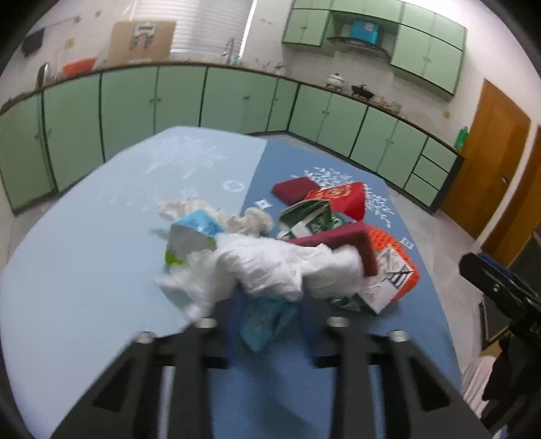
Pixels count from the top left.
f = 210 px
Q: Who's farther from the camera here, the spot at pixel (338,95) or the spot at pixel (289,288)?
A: The spot at pixel (338,95) sits farther back.
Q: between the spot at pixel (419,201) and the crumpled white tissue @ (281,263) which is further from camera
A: The spot at pixel (419,201) lies farther out.
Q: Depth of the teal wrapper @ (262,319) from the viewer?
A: Roughly 0.12 m from the viewpoint.
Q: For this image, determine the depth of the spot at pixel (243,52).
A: The depth is 1.78 m.
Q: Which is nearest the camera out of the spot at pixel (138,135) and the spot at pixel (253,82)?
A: The spot at pixel (138,135), by the look of it.
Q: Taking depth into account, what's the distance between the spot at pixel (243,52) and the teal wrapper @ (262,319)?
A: Straight line: 2.75 m.
